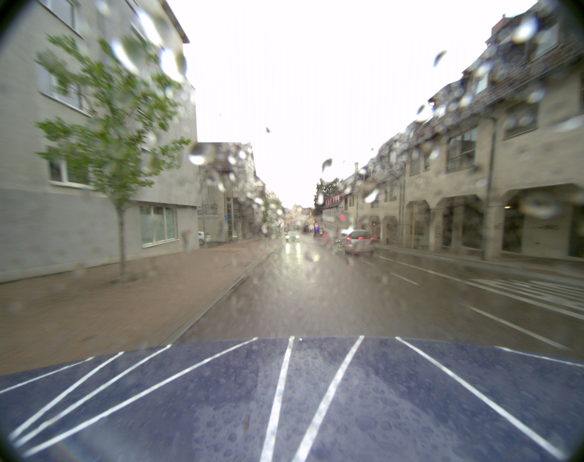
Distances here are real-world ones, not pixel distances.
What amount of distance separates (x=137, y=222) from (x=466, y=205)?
1989cm

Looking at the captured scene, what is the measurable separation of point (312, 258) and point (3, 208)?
11.1m

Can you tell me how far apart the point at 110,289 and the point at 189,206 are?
10.1 meters

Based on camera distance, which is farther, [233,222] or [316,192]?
[316,192]

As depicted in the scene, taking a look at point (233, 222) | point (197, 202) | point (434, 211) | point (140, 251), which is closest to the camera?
point (140, 251)

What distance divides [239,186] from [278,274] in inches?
827

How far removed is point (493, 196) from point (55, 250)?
16.9m

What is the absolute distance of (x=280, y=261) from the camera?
1117cm

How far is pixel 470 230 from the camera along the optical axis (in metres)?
13.7

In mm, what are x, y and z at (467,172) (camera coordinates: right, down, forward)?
(8902, -3116, 10452)

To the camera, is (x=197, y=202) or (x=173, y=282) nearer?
(x=173, y=282)

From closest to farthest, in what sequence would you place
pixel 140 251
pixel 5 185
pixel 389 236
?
pixel 5 185 < pixel 140 251 < pixel 389 236

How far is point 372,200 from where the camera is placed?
897 inches

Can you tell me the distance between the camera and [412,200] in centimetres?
1521

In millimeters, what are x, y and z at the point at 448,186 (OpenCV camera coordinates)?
(8905, -2672, 11752)

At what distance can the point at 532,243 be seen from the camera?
10239 mm

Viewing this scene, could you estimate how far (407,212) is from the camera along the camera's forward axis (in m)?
16.1

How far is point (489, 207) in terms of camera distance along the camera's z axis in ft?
30.5

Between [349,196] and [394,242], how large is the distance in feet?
34.2

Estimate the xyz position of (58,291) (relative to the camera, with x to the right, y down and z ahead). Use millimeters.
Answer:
(-5968, 1482, 5203)

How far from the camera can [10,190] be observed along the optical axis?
218 inches

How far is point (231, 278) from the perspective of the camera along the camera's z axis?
7.18 m

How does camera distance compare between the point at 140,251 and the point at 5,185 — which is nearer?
the point at 5,185
